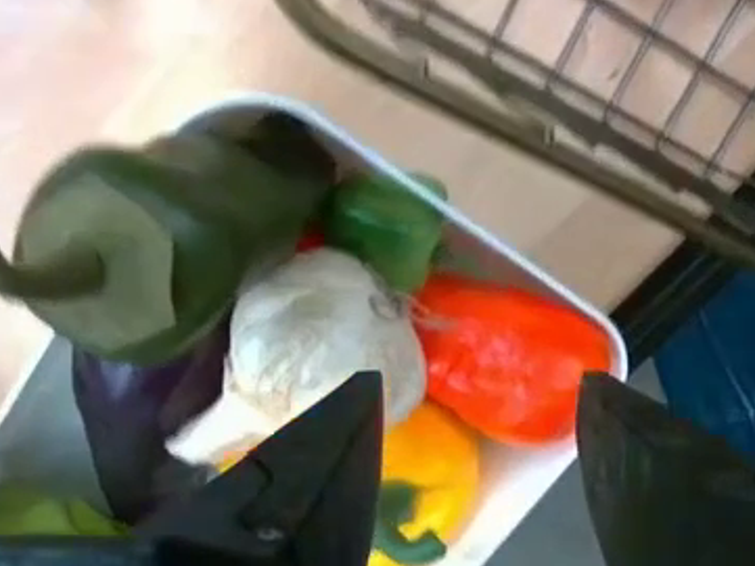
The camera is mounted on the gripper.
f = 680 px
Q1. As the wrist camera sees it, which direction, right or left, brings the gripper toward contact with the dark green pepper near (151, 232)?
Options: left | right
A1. left

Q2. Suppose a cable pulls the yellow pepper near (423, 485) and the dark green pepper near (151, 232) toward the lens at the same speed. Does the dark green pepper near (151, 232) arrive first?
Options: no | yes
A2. yes

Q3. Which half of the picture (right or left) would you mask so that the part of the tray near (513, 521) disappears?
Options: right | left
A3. right

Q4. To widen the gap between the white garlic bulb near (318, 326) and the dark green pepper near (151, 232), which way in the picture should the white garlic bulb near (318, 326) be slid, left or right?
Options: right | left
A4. right

